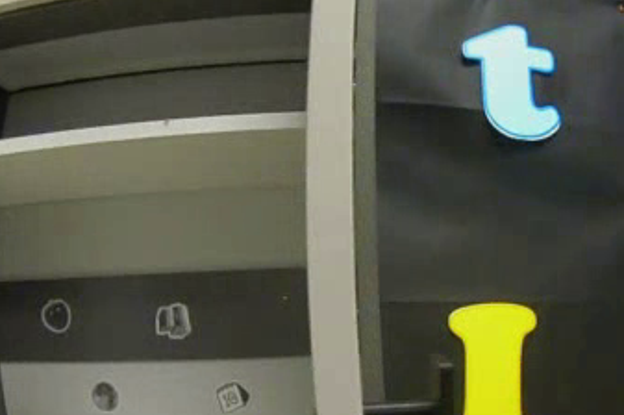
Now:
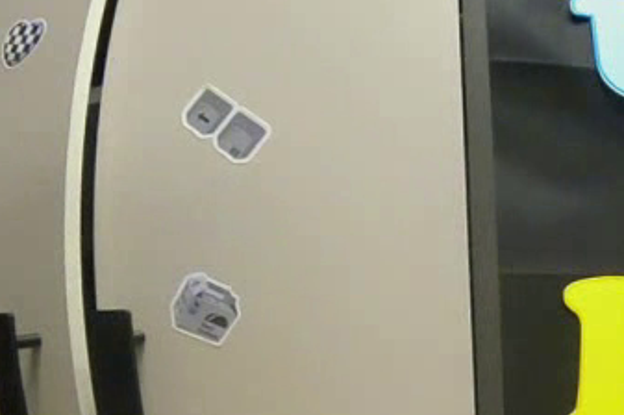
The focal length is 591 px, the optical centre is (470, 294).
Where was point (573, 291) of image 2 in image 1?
[457, 317]
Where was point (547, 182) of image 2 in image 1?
[432, 217]
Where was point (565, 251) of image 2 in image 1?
[450, 280]
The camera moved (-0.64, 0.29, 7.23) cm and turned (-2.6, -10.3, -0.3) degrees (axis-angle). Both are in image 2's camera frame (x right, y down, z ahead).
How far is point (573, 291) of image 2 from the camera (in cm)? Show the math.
Match in image 1: (457, 317)
Lens distortion: small
With the camera's turn undone = (457, 317) rotated by (2.6, 10.3, 0.3) degrees = (564, 290)
Disparity in x = 564 − 573 = -9 px, too small to triangulate
Estimated depth ≈ 96.2 cm
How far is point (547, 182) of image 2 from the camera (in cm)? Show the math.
Match in image 1: (432, 217)
Lens distortion: too large to triangulate
Estimated depth ≈ 95.1 cm
